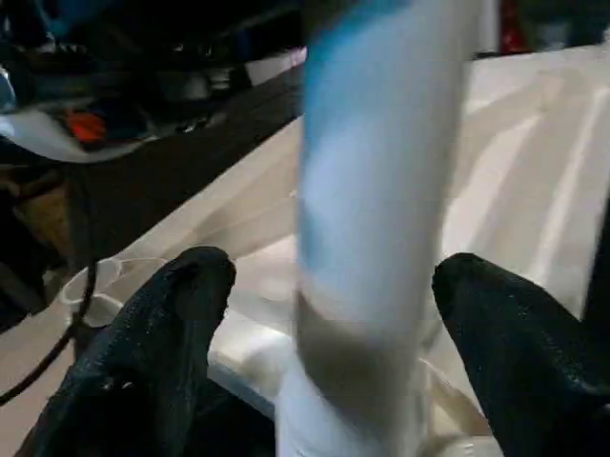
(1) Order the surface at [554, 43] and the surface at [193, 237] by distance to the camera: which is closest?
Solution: The surface at [193, 237]
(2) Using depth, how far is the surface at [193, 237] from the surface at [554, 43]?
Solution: 61.4 cm
